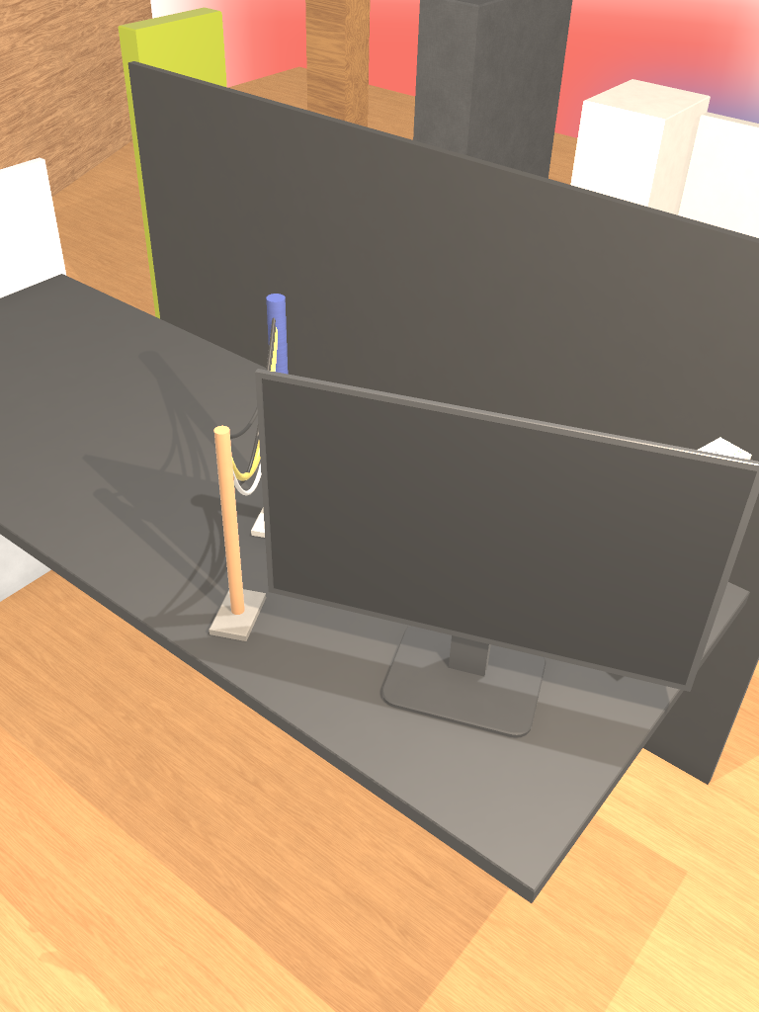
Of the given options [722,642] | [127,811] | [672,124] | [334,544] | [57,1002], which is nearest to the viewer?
[334,544]

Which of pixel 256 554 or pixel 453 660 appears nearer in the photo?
pixel 453 660

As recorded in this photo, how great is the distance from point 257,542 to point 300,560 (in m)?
0.300

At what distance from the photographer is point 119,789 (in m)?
2.275

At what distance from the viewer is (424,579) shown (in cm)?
133.7

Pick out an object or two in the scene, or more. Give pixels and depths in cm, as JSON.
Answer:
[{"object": "monitor", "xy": [496, 542], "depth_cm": 126.0}]

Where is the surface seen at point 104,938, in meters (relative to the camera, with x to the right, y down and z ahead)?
(-0.565, 0.888, 1.995)

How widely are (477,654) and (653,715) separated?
0.266 meters

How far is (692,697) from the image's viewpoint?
2222 mm

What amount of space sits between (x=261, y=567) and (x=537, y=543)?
552mm

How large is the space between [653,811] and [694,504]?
53.67 inches

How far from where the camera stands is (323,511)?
51.83 inches

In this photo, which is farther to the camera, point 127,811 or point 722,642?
point 127,811

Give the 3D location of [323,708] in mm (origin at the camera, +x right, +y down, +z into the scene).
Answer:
(-80, 290, 1392)

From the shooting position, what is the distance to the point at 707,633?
1.249m

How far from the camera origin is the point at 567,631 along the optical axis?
4.319 feet

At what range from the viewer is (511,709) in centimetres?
138.7

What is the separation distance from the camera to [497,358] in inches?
82.67
